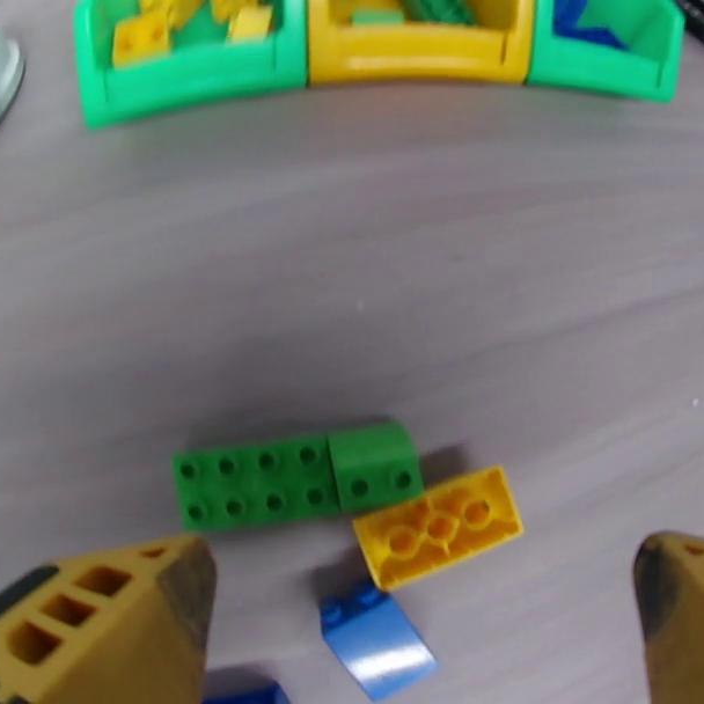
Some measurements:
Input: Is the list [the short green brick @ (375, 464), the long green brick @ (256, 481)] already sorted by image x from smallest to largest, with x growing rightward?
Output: no
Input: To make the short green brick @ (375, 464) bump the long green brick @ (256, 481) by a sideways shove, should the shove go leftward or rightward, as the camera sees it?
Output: leftward
